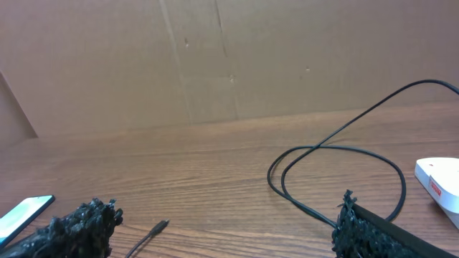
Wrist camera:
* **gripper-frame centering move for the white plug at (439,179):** Right by 24.6 centimeters, then down by 9.5 centimeters.
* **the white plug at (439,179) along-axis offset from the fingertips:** 14.9 centimeters.
